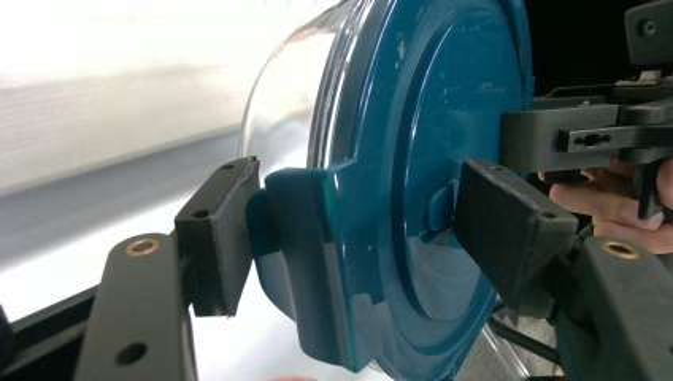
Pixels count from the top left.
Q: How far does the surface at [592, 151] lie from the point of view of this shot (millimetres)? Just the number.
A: 167
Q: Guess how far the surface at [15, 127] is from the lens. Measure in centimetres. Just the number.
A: 22.1
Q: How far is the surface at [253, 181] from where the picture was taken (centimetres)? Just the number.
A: 9.6
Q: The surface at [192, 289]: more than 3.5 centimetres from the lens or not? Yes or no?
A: yes
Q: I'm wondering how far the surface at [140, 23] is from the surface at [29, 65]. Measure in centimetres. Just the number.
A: 10.1
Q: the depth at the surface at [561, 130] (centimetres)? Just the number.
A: 16.3
